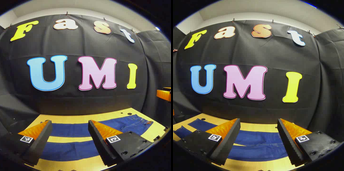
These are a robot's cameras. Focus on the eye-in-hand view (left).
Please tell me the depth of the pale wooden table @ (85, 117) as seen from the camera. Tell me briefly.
The distance between the lens and the pale wooden table @ (85, 117) is 67.9 centimeters.
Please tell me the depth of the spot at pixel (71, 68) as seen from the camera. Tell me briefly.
The distance between the lens and the spot at pixel (71, 68) is 51.5 centimeters.
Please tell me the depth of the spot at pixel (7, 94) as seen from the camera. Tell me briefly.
The distance between the lens and the spot at pixel (7, 94) is 42.1 centimeters.
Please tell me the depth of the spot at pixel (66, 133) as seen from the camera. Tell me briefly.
The distance between the lens and the spot at pixel (66, 133) is 42.5 centimeters.
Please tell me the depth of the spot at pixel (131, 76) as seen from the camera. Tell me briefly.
The distance between the lens and the spot at pixel (131, 76) is 64.6 centimeters.
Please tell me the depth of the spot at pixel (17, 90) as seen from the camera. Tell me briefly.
The distance between the lens and the spot at pixel (17, 90) is 46.5 centimeters.
